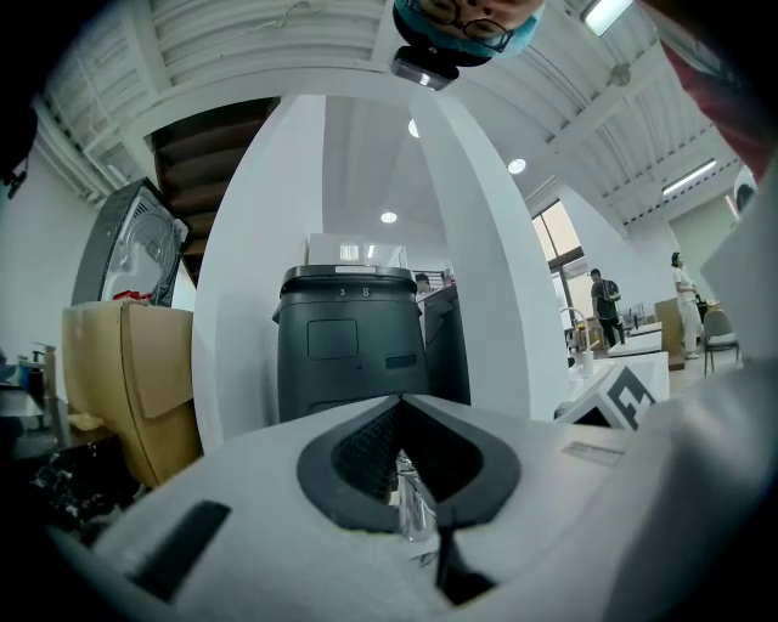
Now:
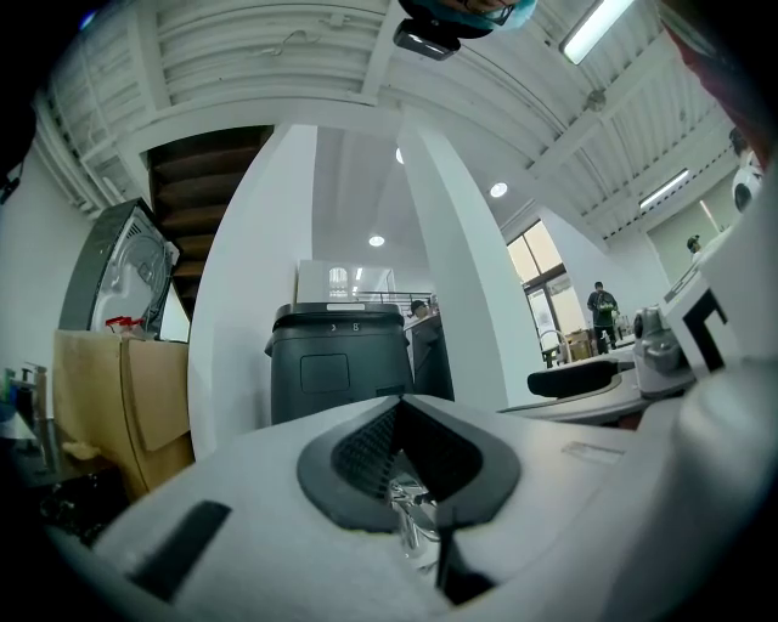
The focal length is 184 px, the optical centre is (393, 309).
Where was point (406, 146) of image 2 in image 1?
[421, 115]
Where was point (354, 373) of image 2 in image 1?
[363, 340]
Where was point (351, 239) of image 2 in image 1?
[363, 215]
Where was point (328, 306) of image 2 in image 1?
[337, 269]
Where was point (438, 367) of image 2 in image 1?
[451, 340]
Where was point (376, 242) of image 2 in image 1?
[388, 218]
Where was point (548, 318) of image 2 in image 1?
[563, 302]
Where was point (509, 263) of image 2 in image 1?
[531, 227]
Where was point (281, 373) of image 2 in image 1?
[288, 339]
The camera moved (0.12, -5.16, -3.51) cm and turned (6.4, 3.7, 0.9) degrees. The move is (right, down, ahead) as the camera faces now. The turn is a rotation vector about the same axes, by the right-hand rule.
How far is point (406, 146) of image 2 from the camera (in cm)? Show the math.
Match in image 1: (421, 115)
Lens distortion: too large to triangulate
Depth by eye ≈ 91.0 cm
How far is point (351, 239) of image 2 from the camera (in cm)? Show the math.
Match in image 1: (363, 215)
Lens distortion: small
Without the rotation = (363, 215) rotated by (-6.4, -3.7, -0.9) degrees = (351, 239)
Disparity in x = 351 - 351 = 0 px, too small to triangulate
Depth by eye ≈ 542.6 cm
